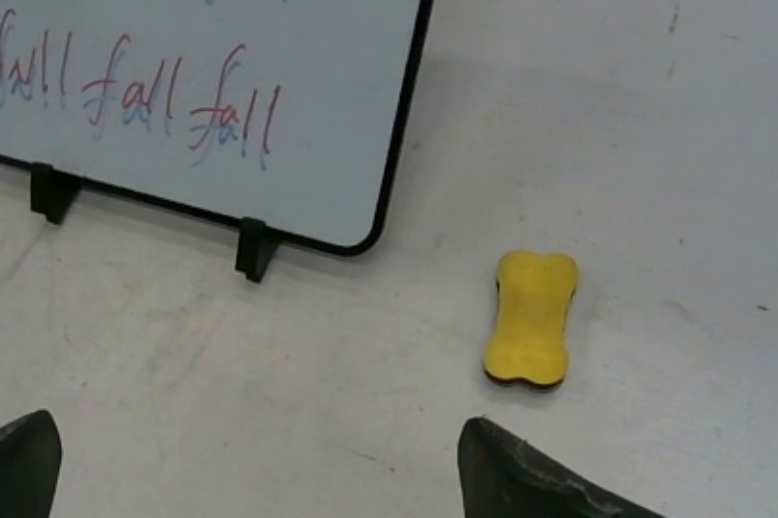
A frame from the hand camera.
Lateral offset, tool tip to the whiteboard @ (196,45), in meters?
The left-right offset of the whiteboard @ (196,45) with respect to the end effector is 0.05 meters to the left.
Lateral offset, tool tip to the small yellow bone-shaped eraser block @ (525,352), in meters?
The left-right offset of the small yellow bone-shaped eraser block @ (525,352) with respect to the end effector is 0.12 meters to the right.
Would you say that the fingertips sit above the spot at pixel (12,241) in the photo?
No.
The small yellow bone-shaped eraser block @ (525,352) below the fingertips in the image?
No.
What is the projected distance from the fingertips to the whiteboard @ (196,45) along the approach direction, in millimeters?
Along the gripper's pointing direction, the whiteboard @ (196,45) lies ahead of the fingertips by 306 millimeters.
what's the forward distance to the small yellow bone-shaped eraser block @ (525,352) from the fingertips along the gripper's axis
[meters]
Moving straight along its axis, the tool tip reaches the level of the small yellow bone-shaped eraser block @ (525,352) after 0.15 meters.
